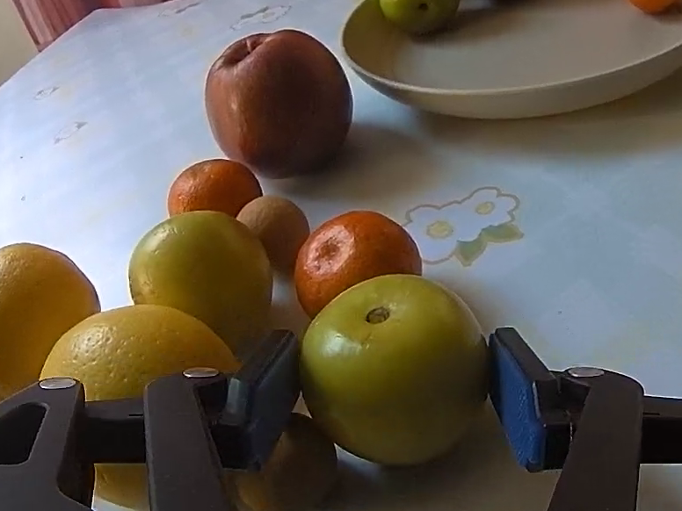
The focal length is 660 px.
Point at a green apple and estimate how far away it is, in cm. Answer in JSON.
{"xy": [397, 353], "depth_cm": 12.4}
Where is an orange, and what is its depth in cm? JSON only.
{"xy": [359, 247], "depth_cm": 18.7}
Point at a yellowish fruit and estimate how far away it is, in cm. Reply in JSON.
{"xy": [26, 294], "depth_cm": 18.6}
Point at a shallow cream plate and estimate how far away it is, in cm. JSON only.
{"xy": [573, 44], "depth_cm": 30.8}
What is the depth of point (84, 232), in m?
0.29
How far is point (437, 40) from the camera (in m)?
0.35
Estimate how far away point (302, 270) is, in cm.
19.3
